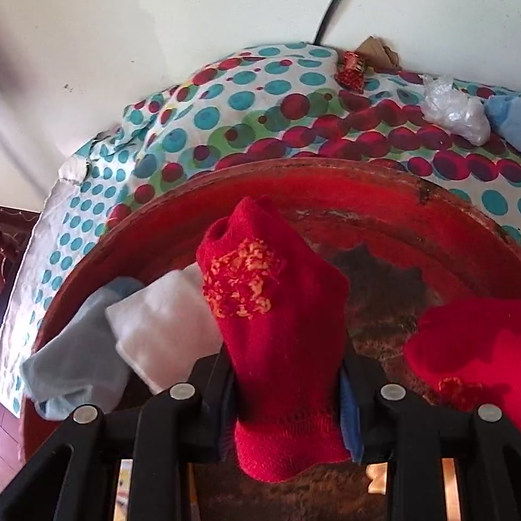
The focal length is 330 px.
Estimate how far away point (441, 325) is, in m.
0.13
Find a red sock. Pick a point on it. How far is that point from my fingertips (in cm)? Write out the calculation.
Where the fingertips would meet: pixel (283, 327), depth ≈ 13.1 cm
Red sock: pixel (276, 298), depth ≈ 9.3 cm
Forward = object depth - fingertip depth = 9.3 - 13.1 = -3.8 cm
Right of the fingertips ≈ -0.2 cm
Down from the fingertips ≈ -1.8 cm
Straight-line distance = sqrt(forward^2 + right^2 + down^2) = sqrt((-3.8)^2 + (-0.2)^2 + (-1.8)^2) = 4.2 cm
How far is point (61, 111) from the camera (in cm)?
49.8
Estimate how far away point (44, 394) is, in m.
0.12
